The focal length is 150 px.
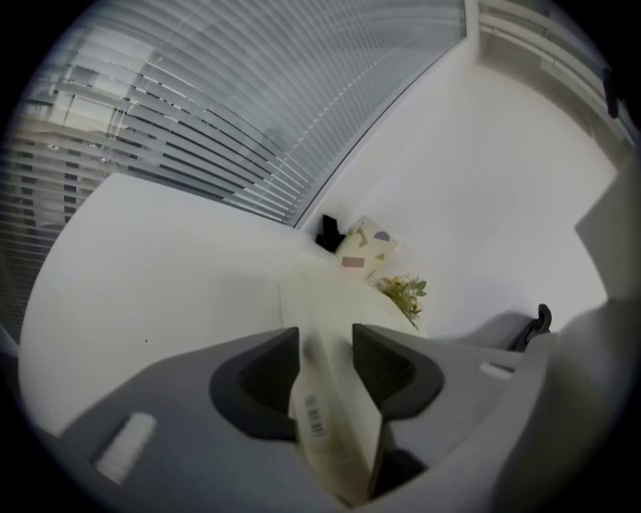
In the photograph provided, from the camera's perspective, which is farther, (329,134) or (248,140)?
(329,134)

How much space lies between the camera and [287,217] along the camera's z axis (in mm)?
513

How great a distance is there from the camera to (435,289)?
512 mm

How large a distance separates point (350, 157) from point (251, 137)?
1.057 feet

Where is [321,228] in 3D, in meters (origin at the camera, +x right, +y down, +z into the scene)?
(-0.003, -0.111, 0.612)

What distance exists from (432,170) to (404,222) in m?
0.279

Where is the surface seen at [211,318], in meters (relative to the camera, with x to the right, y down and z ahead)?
(-0.096, 0.055, 0.110)

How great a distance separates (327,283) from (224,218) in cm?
24.6

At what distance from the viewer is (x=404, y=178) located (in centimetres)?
59.7

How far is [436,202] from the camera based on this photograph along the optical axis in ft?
1.719

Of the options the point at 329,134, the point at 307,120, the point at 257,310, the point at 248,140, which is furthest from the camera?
the point at 329,134

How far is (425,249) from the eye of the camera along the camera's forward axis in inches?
21.44

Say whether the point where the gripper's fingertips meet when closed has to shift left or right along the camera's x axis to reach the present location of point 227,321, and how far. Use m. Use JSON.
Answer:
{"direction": "left", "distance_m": 0.094}

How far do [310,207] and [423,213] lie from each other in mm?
465

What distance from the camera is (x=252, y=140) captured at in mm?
280

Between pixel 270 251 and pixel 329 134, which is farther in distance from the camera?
pixel 329 134

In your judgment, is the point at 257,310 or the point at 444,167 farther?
the point at 444,167

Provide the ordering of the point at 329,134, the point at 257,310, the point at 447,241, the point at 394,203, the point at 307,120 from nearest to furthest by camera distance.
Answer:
the point at 257,310 < the point at 307,120 < the point at 329,134 < the point at 447,241 < the point at 394,203

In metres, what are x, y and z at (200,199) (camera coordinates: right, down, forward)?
(-0.250, -0.116, 0.253)

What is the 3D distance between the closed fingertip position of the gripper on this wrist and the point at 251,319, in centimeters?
8.5

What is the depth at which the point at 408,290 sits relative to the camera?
45.1cm

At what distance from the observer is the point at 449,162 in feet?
1.591

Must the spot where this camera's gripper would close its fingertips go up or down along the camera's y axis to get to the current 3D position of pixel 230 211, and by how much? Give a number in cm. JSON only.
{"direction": "up", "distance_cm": 15.3}

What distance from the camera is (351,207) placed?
0.658m

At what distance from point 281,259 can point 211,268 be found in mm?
142

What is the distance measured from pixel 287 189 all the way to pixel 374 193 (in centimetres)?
42.7

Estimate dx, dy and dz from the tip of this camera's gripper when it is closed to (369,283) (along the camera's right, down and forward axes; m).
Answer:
(0.170, 0.050, 0.441)
